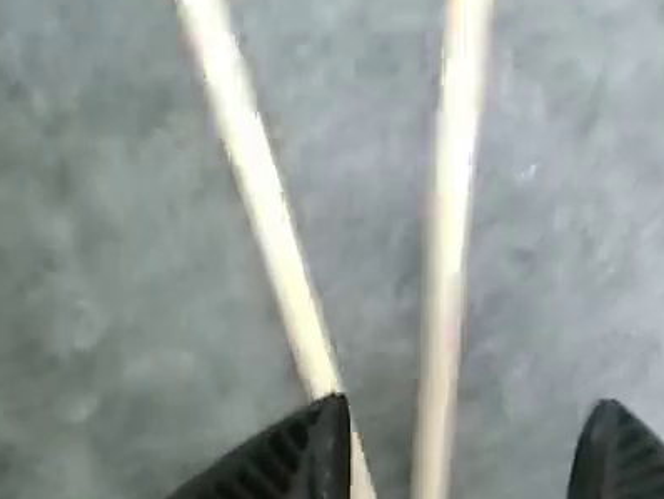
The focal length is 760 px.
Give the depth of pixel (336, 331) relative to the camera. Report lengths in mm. 159 millimetres or so.
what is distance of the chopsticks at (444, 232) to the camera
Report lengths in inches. 6.7 inches from the camera.
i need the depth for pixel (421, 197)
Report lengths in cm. Around 16.8 centimetres.
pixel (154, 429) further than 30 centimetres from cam no
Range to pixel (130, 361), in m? Roughly 0.145 metres from the viewpoint.
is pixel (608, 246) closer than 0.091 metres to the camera no
